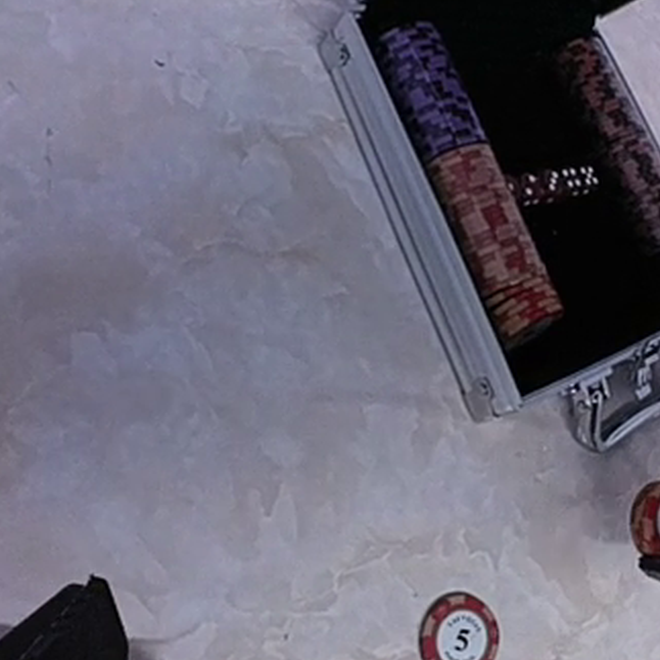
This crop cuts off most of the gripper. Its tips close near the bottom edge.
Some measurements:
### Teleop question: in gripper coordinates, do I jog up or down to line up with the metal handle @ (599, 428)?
Down

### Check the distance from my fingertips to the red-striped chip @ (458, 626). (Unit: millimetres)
Roughly 212 millimetres

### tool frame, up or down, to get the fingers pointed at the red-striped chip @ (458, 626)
Down

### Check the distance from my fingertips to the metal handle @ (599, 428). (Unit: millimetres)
Roughly 269 millimetres

